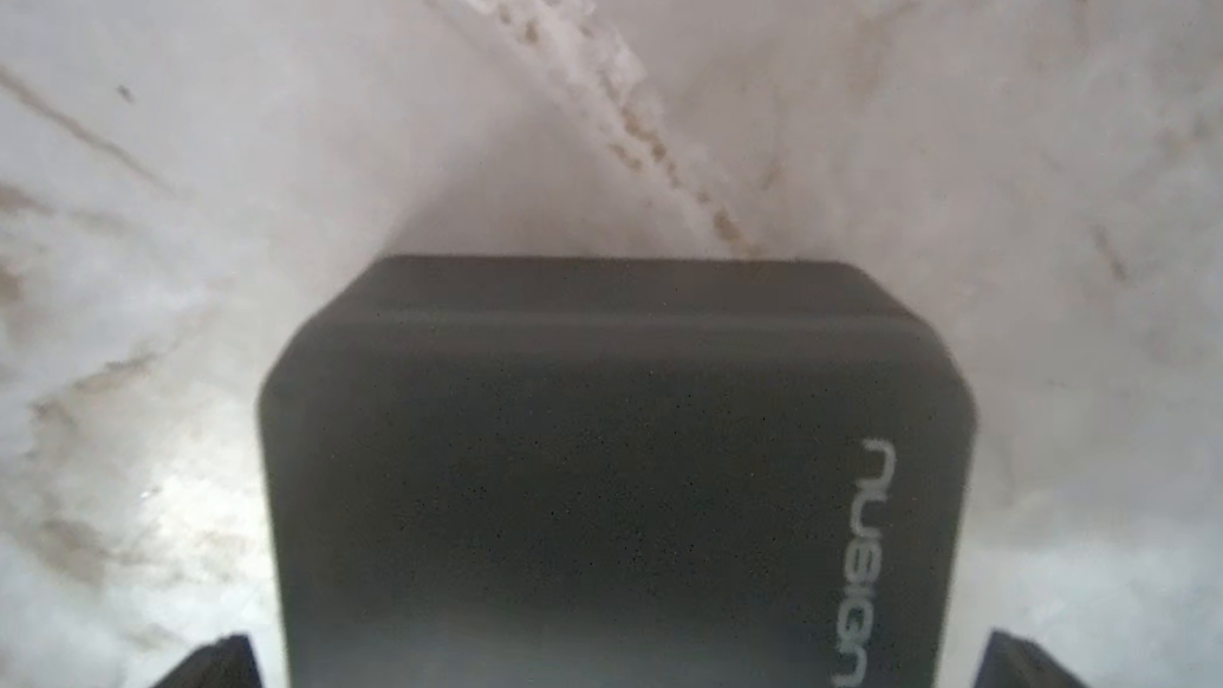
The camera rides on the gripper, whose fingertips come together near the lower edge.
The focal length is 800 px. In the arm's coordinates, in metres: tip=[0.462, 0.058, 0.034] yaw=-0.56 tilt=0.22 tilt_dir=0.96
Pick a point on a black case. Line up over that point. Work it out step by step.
Black case: pixel (602, 544)
Where the gripper would land: (626, 686)
Offset right in the image ~ -0.003 m
Offset up in the image ~ 0.024 m
Image right, in the arm's axes = (cos(yaw), sin(yaw)) = (cos(-0.56), sin(-0.56)) = (0.847, -0.531)
Image up, in the arm's axes = (-sin(yaw), cos(yaw)) = (0.531, 0.847)
Move = offset right * image right + offset up * image up = -0.003 * (0.847, -0.531) + 0.024 * (0.531, 0.847) = (0.010, 0.022) m
Target = tip + move = (0.462, 0.058) + (0.010, 0.022) = (0.472, 0.080) m
Length of the move = sqrt(0.010**2 + 0.022**2) = 0.024 m
Lined up already (within 0.02 m)? 0.024 >= 0.02, so no
